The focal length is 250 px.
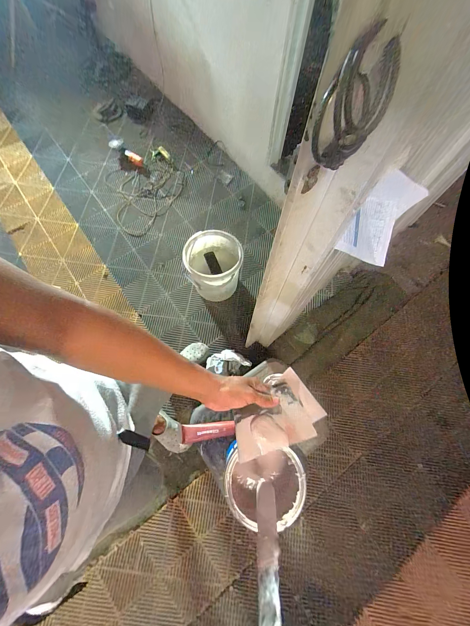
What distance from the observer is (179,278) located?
61.02 inches

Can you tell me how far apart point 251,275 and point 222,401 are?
1.253 metres

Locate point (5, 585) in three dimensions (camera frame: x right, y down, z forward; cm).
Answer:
(-20.0, 23.8, 21.9)

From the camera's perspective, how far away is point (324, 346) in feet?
4.789

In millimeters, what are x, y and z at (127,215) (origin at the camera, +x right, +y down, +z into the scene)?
(-776, -705, 1819)

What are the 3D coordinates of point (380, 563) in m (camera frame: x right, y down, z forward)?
(0.624, 1.072, 1.077)

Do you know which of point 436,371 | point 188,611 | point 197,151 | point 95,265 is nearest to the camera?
point 188,611

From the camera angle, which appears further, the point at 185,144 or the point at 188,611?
the point at 185,144

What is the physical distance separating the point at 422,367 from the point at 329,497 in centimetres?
83.6

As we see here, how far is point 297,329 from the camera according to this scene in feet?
4.774

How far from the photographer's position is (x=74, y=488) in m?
0.292

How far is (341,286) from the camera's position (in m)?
1.551

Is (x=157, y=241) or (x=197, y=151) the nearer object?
(x=157, y=241)

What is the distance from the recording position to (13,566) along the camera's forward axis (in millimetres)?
227

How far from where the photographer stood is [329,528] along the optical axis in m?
1.153

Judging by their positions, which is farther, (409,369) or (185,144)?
(185,144)

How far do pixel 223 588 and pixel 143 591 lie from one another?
34.6 cm

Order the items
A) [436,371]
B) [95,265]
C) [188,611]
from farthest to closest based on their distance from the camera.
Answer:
[95,265], [436,371], [188,611]

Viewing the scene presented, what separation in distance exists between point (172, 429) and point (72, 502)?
1.015 metres

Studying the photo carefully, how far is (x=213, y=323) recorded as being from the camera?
1461 mm

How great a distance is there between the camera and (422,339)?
1.433m

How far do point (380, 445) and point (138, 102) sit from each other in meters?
2.959

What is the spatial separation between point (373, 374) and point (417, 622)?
1.042 metres
